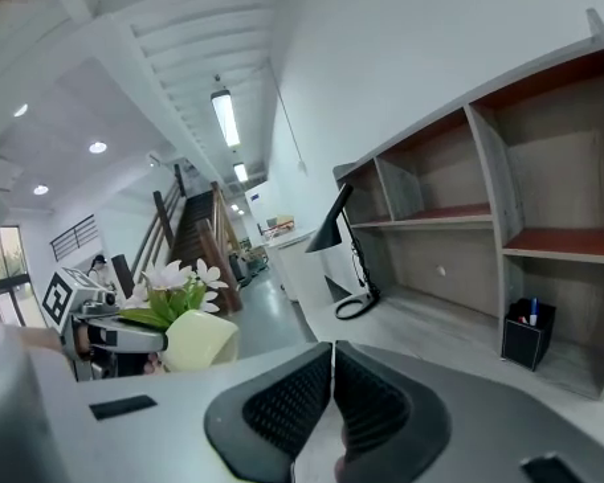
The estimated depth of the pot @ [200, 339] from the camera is 9 inches.
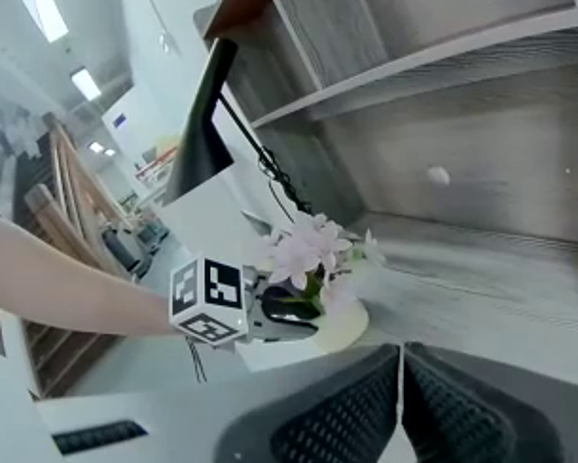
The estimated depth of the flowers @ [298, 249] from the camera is 16 inches.
